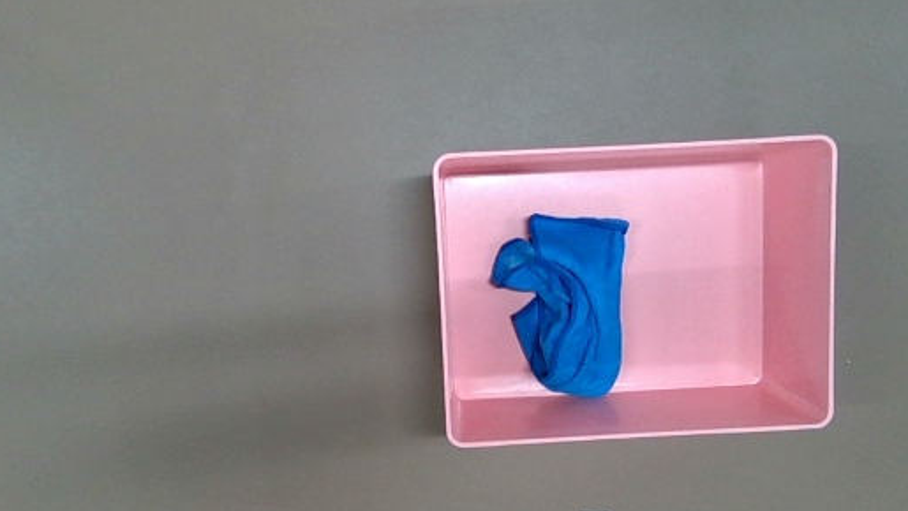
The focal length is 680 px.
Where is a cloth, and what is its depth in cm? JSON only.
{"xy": [568, 303], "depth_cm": 62.1}
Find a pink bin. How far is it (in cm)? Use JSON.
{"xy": [806, 277], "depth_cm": 58.4}
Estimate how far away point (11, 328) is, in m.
0.661
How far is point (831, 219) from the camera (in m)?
0.547
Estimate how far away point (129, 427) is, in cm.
67.1
